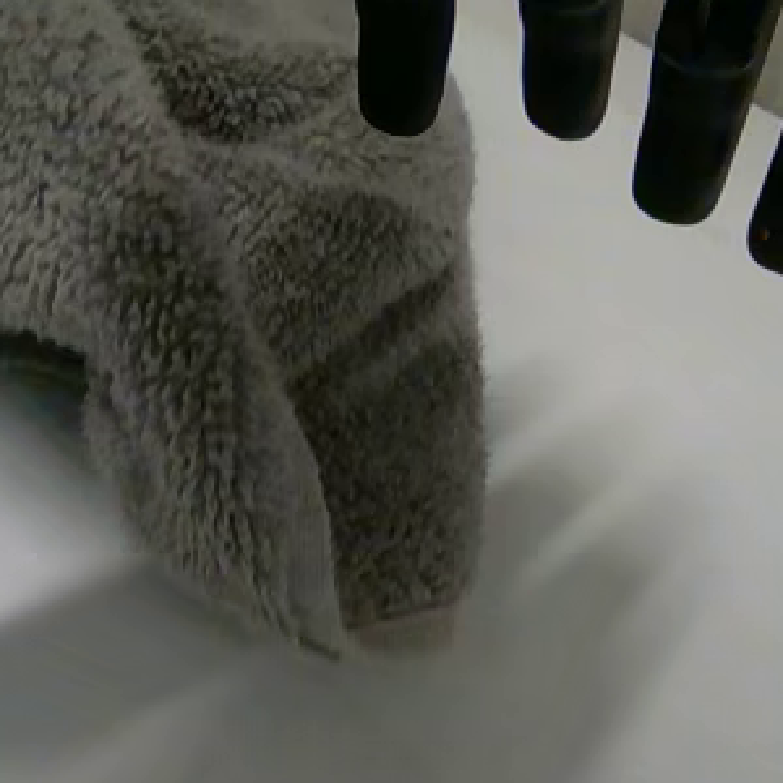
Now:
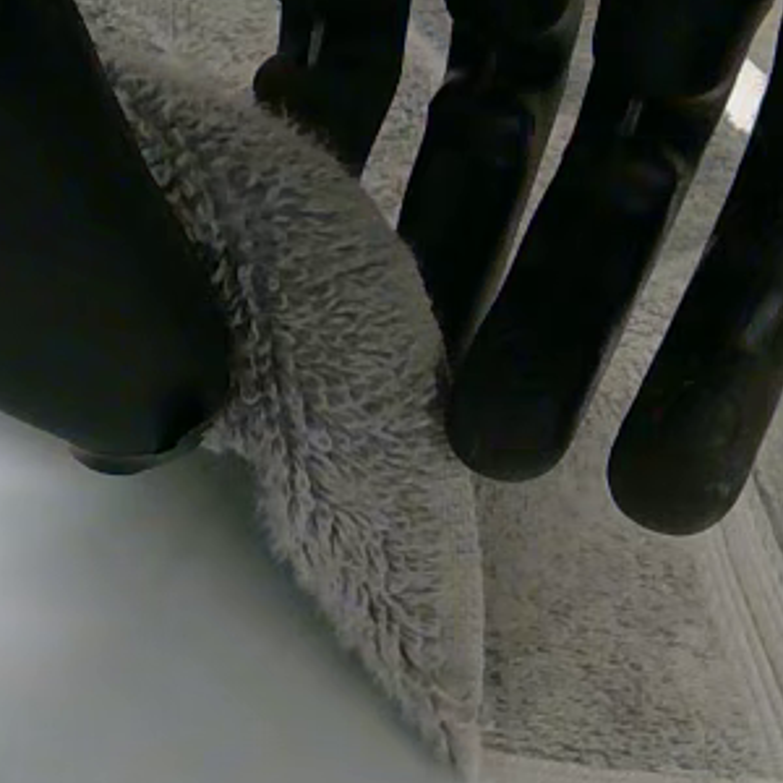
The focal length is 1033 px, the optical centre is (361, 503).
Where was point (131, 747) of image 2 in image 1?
out of view
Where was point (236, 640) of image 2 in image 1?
out of view
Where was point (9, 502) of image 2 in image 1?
out of view
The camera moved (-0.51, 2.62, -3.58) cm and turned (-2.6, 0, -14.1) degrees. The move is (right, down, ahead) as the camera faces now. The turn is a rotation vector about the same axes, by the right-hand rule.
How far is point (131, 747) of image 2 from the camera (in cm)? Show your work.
In image 1: out of view, so can't triangulate
Depth by eye: about 14.6 cm
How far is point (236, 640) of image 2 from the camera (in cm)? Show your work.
In image 1: out of view, so can't triangulate
Depth by eye: about 16.5 cm
